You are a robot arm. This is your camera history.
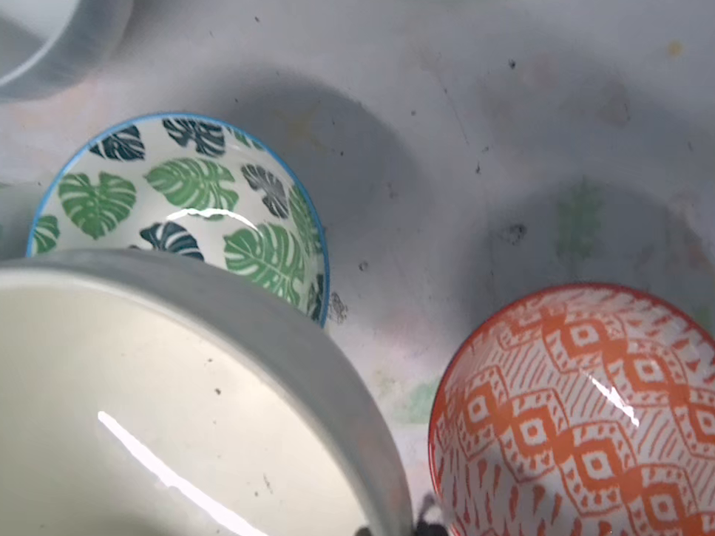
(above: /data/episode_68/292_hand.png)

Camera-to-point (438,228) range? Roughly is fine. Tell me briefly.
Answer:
I'd say 9in.
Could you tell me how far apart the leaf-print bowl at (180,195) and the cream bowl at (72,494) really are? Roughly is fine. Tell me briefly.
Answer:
About 5in apart.
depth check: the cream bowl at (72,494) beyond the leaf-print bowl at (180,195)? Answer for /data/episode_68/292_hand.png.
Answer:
no
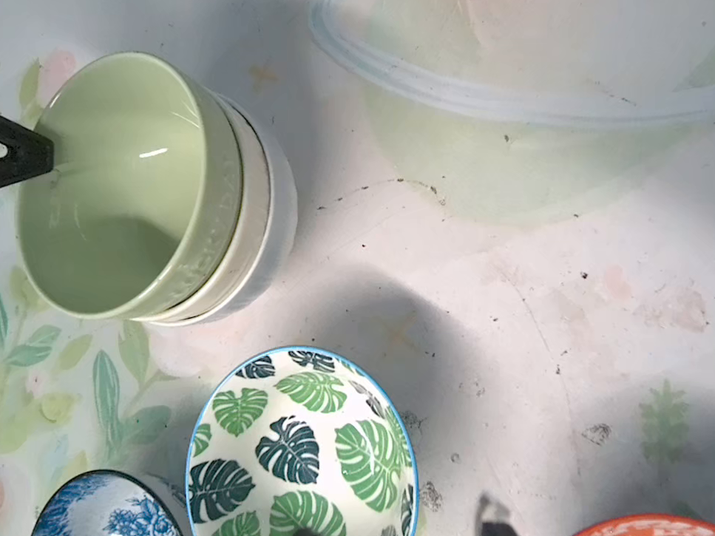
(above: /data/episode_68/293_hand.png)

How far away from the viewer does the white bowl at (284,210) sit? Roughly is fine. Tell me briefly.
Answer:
Its depth is about 10in.
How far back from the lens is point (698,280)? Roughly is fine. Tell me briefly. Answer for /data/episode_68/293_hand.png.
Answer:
It's about 9in away.
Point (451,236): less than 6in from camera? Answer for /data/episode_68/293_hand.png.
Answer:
no
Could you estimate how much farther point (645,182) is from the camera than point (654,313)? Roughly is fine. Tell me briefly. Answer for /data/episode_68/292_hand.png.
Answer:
Just about 2in.
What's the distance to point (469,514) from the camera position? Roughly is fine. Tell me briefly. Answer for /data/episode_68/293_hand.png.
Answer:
About 10in from the camera.
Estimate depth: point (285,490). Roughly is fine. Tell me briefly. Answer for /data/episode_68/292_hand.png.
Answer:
Looks like 5in.
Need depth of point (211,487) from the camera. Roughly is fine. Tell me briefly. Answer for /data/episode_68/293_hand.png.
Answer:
Somewhere near 10in.
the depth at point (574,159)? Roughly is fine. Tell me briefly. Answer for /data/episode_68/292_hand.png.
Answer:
It's 9in away.
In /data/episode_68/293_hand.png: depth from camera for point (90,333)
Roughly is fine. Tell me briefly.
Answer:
Its depth is about 15in.
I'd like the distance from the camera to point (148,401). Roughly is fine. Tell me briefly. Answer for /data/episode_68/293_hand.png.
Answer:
14in.
